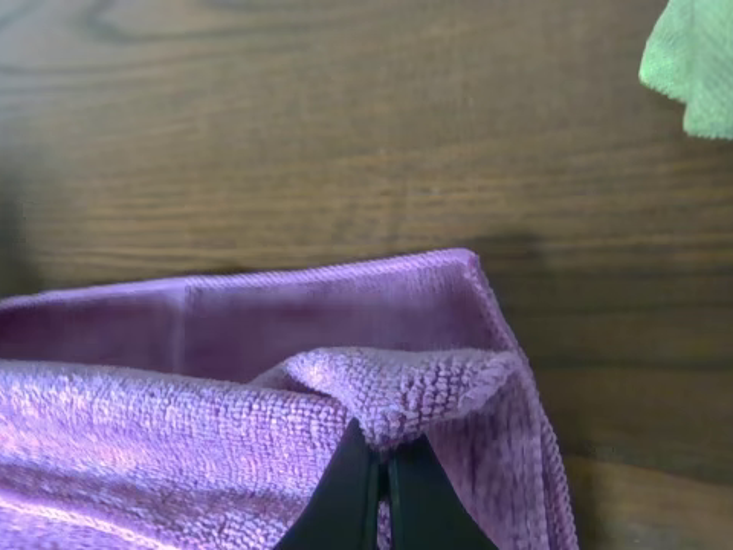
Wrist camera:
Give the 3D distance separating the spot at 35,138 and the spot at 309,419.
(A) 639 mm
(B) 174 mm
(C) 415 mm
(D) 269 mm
(D) 269 mm
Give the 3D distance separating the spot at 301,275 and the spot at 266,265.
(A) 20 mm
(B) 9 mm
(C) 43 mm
(A) 20 mm
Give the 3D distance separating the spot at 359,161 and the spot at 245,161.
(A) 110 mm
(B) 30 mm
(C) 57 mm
(C) 57 mm
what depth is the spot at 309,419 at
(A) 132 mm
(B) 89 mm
(A) 132 mm
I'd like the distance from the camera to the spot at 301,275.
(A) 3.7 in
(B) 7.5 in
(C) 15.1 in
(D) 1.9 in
(B) 7.5 in
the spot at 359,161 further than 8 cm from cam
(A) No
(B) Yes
(B) Yes
